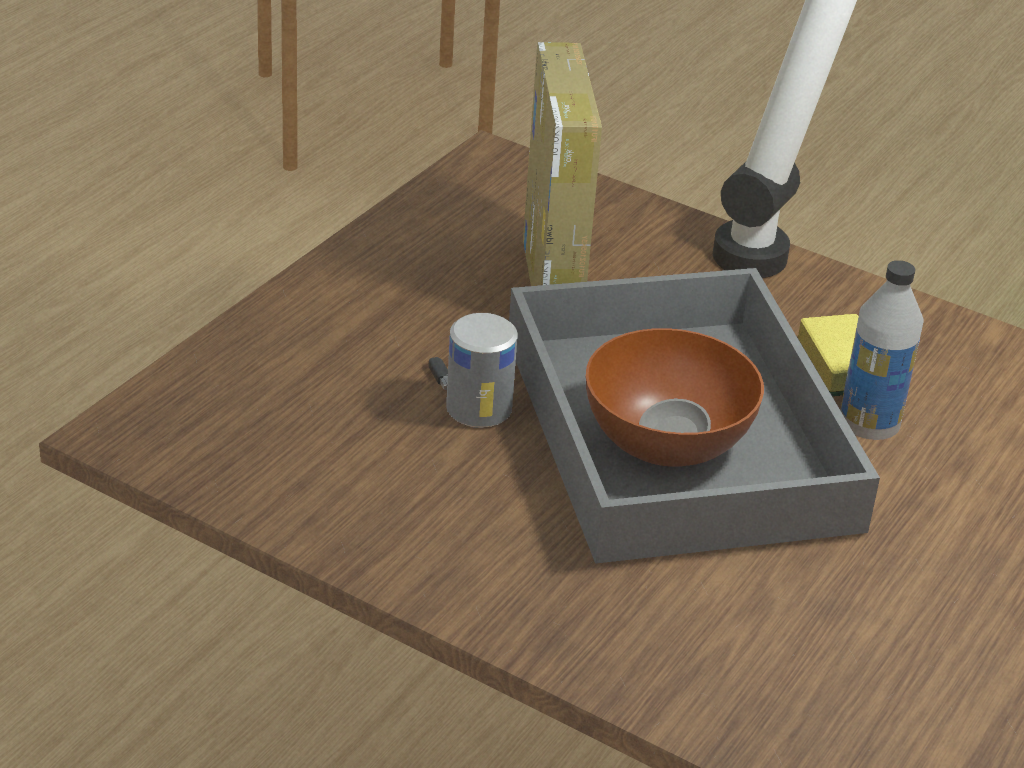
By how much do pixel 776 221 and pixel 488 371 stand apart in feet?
1.670

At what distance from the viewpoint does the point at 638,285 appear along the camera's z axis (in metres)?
2.345

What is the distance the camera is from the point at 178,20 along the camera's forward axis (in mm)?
4301

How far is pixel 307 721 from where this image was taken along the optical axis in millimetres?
2674

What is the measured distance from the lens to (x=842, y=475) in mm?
2073

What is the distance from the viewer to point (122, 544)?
2936 millimetres

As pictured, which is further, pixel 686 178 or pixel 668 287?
pixel 686 178

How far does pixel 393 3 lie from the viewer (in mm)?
4428

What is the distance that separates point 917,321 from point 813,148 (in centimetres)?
189.1

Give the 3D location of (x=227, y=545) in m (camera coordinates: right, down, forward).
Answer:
(-0.294, 0.167, 2.063)

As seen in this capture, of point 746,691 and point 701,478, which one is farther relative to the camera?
point 701,478

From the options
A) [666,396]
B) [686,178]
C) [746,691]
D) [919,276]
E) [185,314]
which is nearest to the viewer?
[746,691]

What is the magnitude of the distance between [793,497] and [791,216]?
1804mm

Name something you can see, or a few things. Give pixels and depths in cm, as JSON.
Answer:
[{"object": "plug", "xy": [439, 371], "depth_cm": 228.4}, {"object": "can", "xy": [481, 370], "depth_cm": 217.2}]

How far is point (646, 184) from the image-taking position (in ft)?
12.663

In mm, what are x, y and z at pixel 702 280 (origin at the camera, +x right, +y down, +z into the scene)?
(225, -122, 2363)

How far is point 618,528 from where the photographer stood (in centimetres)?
203.1

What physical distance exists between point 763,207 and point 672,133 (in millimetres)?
1615
